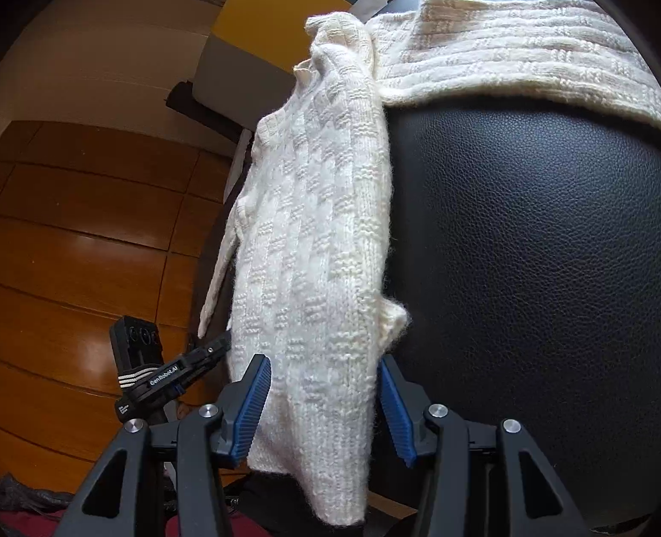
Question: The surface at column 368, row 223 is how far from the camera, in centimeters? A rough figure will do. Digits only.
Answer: 13

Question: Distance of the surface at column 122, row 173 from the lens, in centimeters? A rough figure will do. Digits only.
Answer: 106

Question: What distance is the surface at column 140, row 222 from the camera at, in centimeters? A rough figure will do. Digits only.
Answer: 109

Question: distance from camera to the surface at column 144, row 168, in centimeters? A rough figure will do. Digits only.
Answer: 115

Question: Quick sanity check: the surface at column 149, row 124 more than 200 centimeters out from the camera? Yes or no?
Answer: No

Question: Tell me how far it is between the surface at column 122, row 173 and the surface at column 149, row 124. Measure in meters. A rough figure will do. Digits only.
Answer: 0.35

